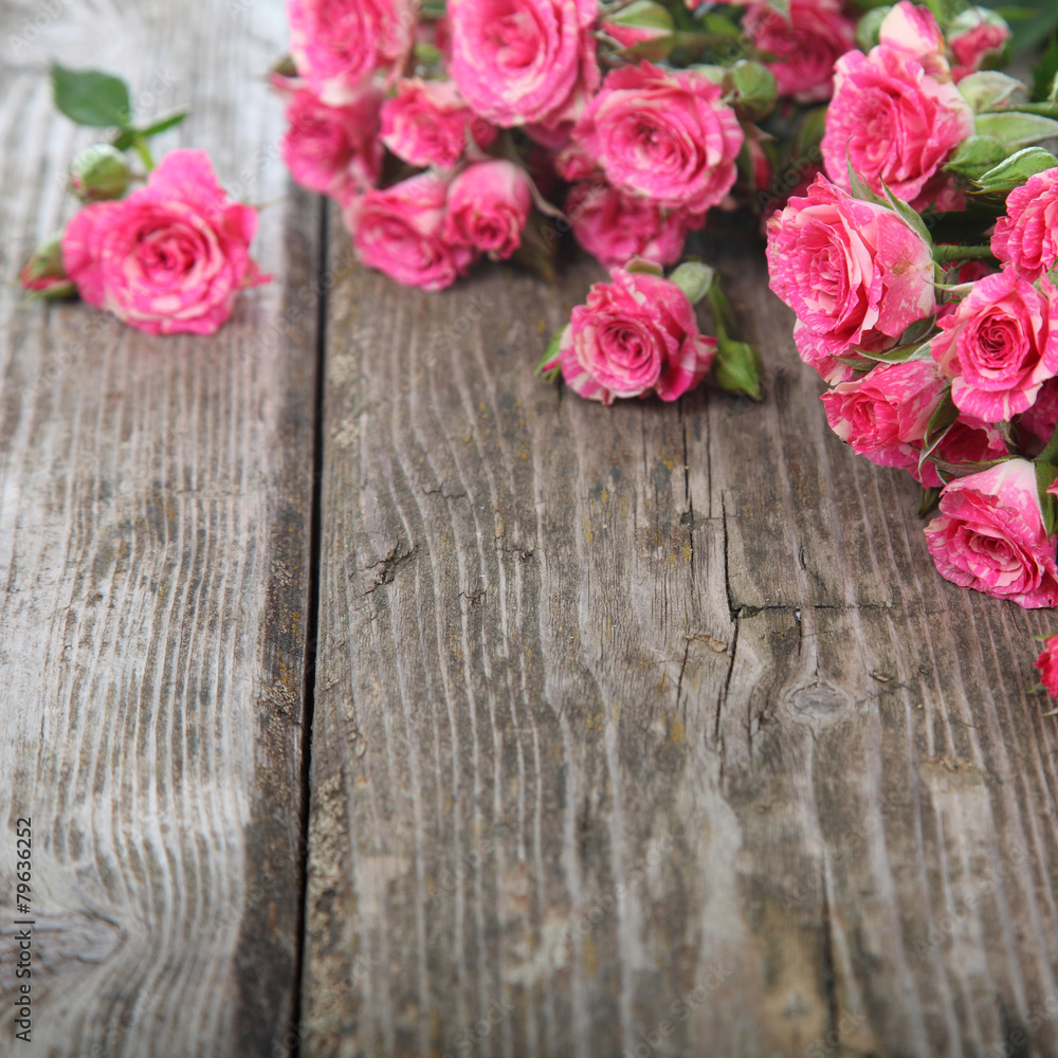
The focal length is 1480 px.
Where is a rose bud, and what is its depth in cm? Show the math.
Pixel: (847, 274)
Edges: (809, 187), (879, 348)
Size in pixels = sqrt((879 - 809)**2 + (348 - 187)**2) = 176 px
True size ~ 3.7 cm
Distance = focal length * true size / size in pixels = 1480 * 3.7 / 176 = 31.1 cm
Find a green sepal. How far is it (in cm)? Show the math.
Pixel: (937, 427)
Edges: (918, 472), (950, 387)
Size in pixels = sqrt((950 - 918)**2 + (472 - 387)**2) = 91 px
True size ~ 1.9 cm
Distance = focal length * true size / size in pixels = 1480 * 1.9 / 91 = 30.9 cm
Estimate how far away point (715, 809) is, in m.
0.30
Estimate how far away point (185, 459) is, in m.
0.38
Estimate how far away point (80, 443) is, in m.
0.38
